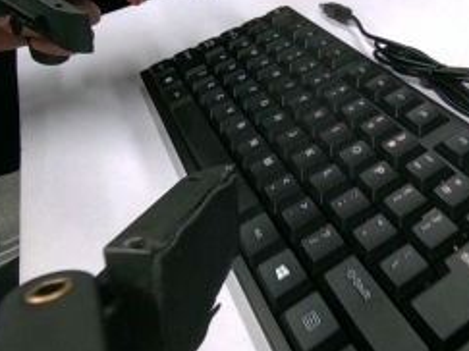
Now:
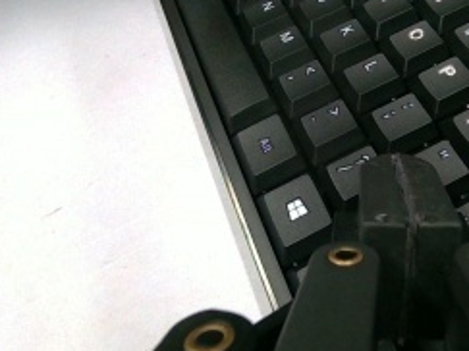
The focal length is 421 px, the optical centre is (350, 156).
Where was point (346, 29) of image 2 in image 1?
[309, 151]
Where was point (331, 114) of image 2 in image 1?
[302, 207]
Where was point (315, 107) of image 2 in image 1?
[291, 203]
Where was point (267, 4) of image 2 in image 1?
[253, 141]
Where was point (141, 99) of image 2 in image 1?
hidden
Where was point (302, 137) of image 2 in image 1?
[283, 225]
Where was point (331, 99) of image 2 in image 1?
[301, 197]
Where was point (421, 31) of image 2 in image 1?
[360, 147]
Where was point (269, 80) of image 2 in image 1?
[258, 191]
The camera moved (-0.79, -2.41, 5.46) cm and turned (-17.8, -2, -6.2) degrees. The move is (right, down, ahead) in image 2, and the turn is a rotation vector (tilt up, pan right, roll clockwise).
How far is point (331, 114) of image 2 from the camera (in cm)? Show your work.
Same point in image 1: (302, 207)
Lens distortion: small
With the camera's turn undone = (302, 207) rotated by (17.8, 2, 6.2) degrees = (318, 70)
Disparity in y = 70 - 114 = -44 px
Pixels from centre = 70 - 156 = -86 px
Depth = (focal length * move down - pixels from centre * move ahead) / disparity = (421 * (-2.41) - (-86) * 5.46) / (-44) = (-1014.61 - (-469.56)) / (-44) = -545.05 / (-44) = 12.4 cm
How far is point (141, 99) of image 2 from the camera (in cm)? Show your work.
Same point in image 1: hidden, so can't triangulate
Estimated depth ~ 16.7 cm
